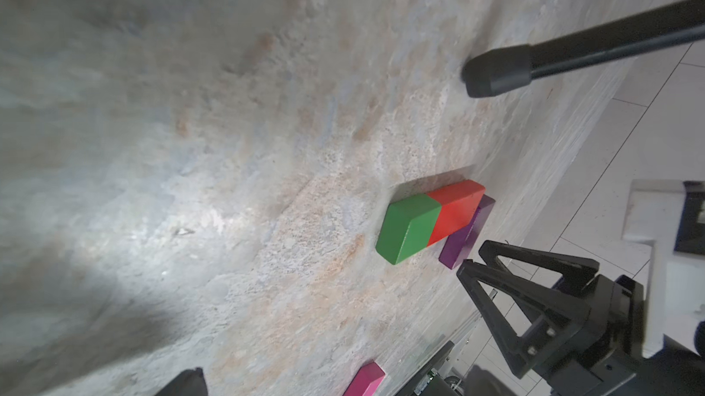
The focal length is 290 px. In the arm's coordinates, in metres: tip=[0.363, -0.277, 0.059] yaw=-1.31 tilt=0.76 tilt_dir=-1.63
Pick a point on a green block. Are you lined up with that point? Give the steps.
Green block: pixel (410, 218)
Spot straight below the gripper: (267, 292)
Error right in the picture: about 0.072 m
Error up in the picture: about 0.007 m
Picture right, in the arm's axes = (cos(yaw), sin(yaw)) = (cos(-1.31), sin(-1.31)) = (0.258, -0.966)
Picture up, in the arm's axes = (-sin(yaw), cos(yaw)) = (0.966, 0.258)
Move = error right * picture right + error up * picture up = 0.072 * (0.258, -0.966) + 0.007 * (0.966, 0.258) = (0.025, -0.068) m
Goal = tip + move = (0.363, -0.277) + (0.025, -0.068) = (0.388, -0.345) m
Distance to move = sqrt(0.025^2 + (-0.068)^2) = 0.072 m
Lined up (within 0.02 m)? 0.072 >= 0.02, so no
